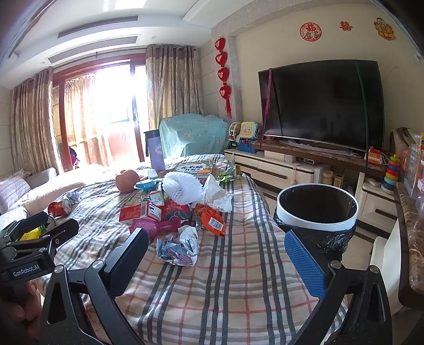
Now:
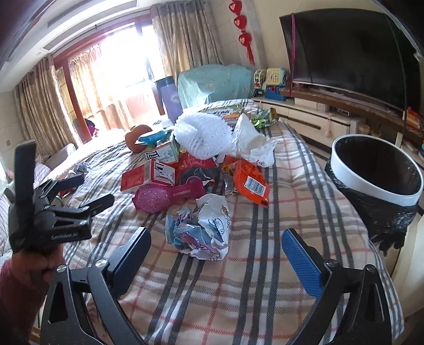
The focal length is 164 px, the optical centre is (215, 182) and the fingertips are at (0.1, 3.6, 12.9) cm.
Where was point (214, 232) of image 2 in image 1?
[189, 247]
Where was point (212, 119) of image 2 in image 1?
[190, 178]
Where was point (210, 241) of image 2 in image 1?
[185, 252]
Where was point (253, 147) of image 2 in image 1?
[215, 198]
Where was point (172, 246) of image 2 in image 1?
[160, 258]
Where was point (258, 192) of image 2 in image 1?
[218, 228]
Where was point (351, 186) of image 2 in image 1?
[288, 222]
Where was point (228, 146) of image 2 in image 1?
[199, 197]
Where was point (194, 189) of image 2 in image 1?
[174, 225]
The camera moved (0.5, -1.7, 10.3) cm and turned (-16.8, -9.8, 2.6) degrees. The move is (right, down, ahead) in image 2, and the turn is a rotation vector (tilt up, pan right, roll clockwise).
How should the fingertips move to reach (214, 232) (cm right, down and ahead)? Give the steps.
In image 1: (189, 247)
Lens distortion: too large to triangulate
Estimated depth ≈ 13.5 cm
Right of the camera ≈ 0.0 cm
Down from the camera ≈ 4.3 cm
From the fingertips = (right, down, depth) - fingertips = (0.0, 4.3, 13.5) - (0.1, 3.6, 12.9) = (-0.1, 0.7, 0.6) cm
Between the fingers? yes
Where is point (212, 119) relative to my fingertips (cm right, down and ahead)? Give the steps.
In image 1: (190, 178)
Lens distortion: too large to triangulate
Estimated depth ≈ 20.5 cm
Right of the camera ≈ -0.3 cm
Down from the camera ≈ -8.3 cm
From the fingertips = (right, down, depth) - fingertips = (-0.3, -8.3, 20.5) - (0.1, 3.6, 12.9) = (-0.4, -11.9, 7.6) cm
Between the fingers? no
